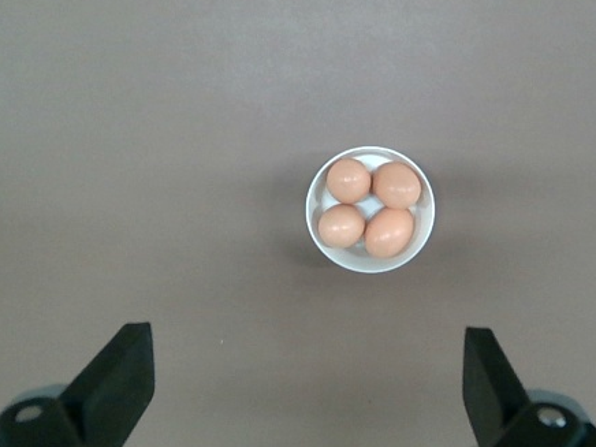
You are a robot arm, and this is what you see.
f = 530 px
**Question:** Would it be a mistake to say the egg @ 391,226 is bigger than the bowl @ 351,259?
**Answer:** yes

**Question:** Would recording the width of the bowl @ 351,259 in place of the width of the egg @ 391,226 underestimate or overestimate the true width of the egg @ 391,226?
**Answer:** overestimate

